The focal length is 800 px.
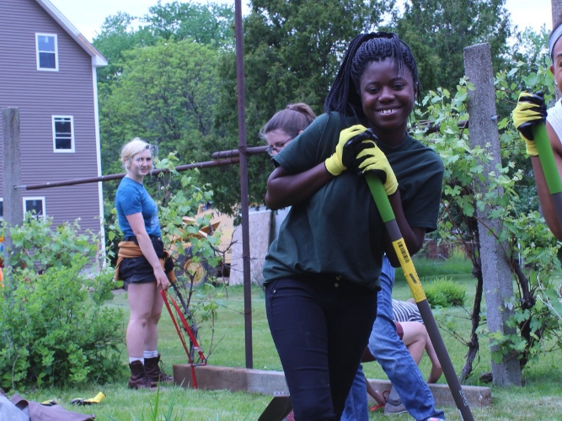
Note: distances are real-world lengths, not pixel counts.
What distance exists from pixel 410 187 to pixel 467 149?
2.06m

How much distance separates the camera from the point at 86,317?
6.33 m

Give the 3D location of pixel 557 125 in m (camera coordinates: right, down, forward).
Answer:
(0.91, -0.28, 2.59)

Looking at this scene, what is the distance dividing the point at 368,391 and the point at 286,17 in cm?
1734

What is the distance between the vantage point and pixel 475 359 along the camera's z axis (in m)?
5.82

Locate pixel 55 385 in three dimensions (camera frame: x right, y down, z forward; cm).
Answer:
(-166, 129, 602)

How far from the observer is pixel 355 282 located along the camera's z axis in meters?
2.53

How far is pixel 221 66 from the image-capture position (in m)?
21.9

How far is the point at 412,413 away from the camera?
373 cm

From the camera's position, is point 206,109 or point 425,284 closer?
point 425,284

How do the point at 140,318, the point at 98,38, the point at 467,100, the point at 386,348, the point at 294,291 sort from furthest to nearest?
the point at 98,38 → the point at 140,318 → the point at 467,100 → the point at 386,348 → the point at 294,291

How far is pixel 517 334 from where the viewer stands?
4781 mm

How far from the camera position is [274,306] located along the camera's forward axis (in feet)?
8.41

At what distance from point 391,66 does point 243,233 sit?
328 centimetres

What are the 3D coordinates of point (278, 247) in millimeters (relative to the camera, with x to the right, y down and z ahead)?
(-8, 121, 2647)

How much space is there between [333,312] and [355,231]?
0.93 feet

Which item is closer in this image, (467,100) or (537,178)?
(537,178)

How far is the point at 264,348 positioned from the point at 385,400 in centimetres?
356

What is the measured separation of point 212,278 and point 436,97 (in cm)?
262

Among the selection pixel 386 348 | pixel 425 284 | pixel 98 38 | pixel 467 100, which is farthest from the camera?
pixel 98 38

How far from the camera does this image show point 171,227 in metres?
6.43

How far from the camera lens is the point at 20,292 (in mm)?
6002

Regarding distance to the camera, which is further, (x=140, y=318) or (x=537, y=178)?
(x=140, y=318)
